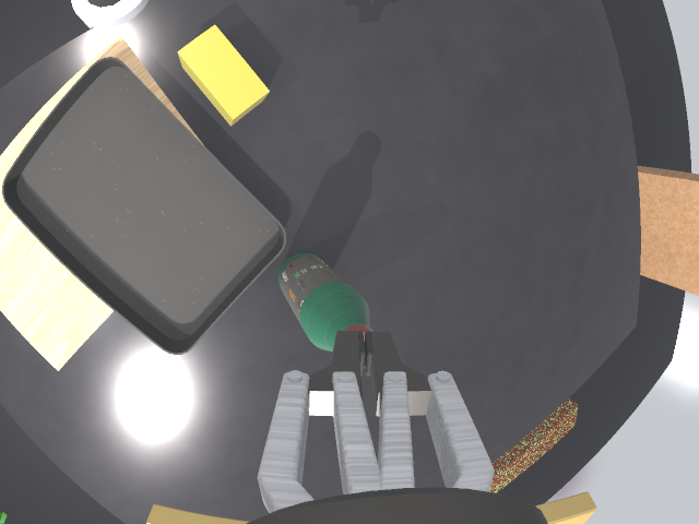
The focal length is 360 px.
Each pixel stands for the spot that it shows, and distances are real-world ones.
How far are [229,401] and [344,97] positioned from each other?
385 mm

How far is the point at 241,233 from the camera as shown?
36.5 cm

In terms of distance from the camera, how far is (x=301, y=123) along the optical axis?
1.182 ft

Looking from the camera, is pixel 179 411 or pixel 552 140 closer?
pixel 179 411

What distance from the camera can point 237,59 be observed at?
0.894 ft

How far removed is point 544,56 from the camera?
44.9cm

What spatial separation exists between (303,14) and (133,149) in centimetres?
22.8

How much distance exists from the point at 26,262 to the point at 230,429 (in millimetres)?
326

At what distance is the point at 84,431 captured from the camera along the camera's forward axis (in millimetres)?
348

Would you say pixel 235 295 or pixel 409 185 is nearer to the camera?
pixel 235 295

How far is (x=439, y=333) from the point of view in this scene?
0.500 metres

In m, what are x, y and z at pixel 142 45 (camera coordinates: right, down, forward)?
(-0.210, -0.220, 0.277)

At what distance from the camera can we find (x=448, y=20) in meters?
0.382

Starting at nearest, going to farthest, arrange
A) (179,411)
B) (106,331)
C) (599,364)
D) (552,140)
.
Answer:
(106,331)
(179,411)
(552,140)
(599,364)

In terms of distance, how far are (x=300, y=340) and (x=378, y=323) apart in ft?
0.335

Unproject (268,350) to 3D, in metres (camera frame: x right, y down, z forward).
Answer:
(-0.097, 0.106, 0.413)

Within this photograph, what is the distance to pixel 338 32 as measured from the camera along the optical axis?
1.129 feet
